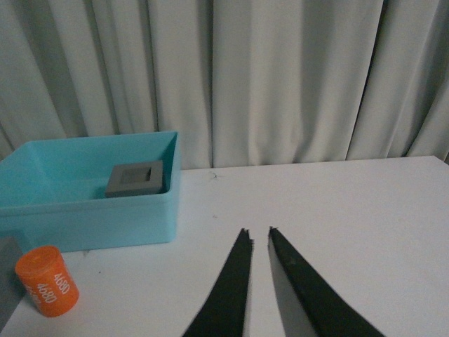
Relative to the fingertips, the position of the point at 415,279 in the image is lower.
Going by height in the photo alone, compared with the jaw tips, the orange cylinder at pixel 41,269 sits lower.
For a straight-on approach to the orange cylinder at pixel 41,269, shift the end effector 219 millimeters to the left and 186 millimeters down.
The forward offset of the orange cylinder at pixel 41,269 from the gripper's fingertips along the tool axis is 141 millimeters.
